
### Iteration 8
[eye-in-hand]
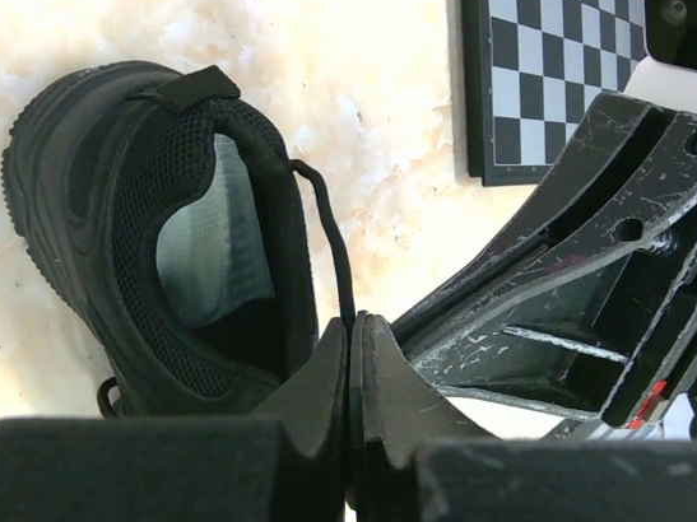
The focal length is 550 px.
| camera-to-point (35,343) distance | 9.1 inches. |
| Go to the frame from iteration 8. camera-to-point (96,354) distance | 9.7 inches. |
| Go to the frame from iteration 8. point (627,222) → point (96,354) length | 8.7 inches. |

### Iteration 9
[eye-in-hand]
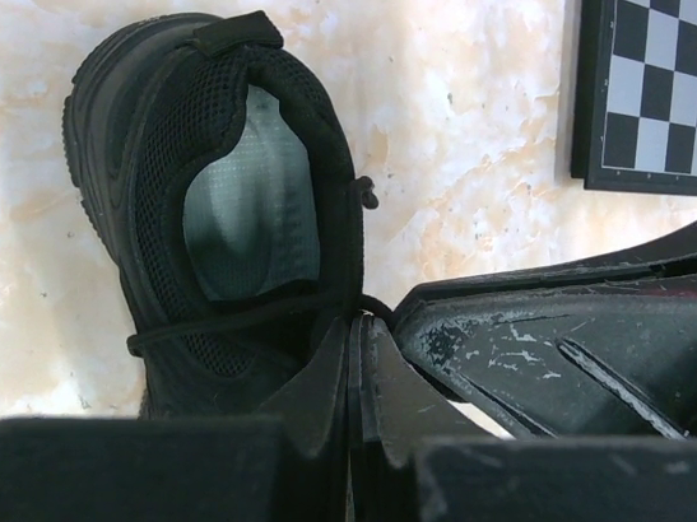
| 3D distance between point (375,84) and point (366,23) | 1.2 inches. |
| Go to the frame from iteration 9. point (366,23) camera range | 11.0 inches. |

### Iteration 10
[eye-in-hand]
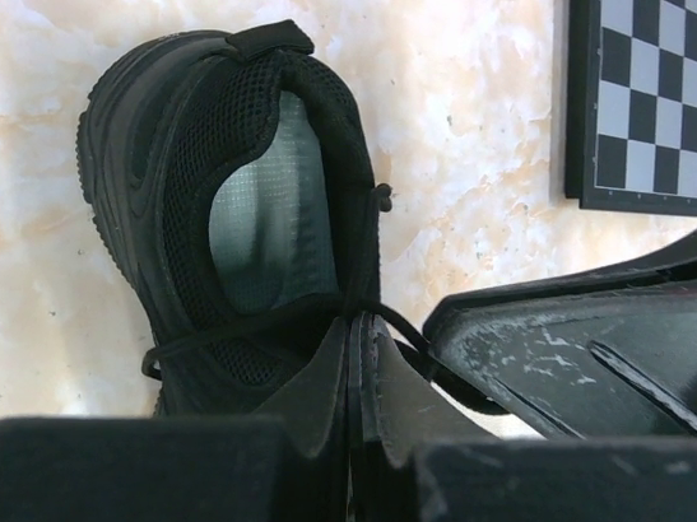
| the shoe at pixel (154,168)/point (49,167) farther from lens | Point (49,167). |

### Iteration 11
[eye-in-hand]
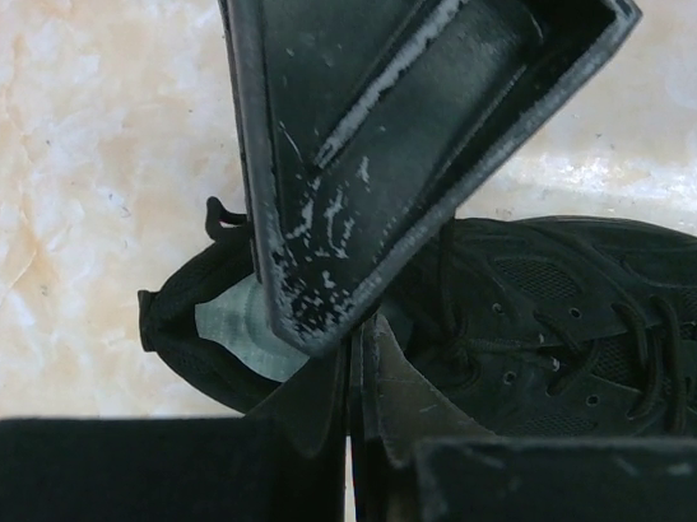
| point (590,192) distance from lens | 10.3 inches. |
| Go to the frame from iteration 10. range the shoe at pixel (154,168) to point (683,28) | 17.1 inches. |
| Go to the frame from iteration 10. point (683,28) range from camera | 16.4 inches. |
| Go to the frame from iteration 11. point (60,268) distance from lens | 12.4 inches. |
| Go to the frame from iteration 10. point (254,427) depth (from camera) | 1.3 inches. |
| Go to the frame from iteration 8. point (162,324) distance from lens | 6.9 inches. |
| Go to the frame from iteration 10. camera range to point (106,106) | 7.7 inches. |
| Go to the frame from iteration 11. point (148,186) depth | 12.2 inches. |
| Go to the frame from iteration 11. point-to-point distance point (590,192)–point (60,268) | 11.4 inches. |
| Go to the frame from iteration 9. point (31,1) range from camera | 8.2 inches. |
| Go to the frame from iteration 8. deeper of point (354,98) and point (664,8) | Point (354,98). |
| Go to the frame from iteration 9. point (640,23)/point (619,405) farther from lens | Point (640,23). |
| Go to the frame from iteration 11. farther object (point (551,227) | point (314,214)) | Point (551,227). |
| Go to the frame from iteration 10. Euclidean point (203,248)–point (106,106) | 3.0 inches. |
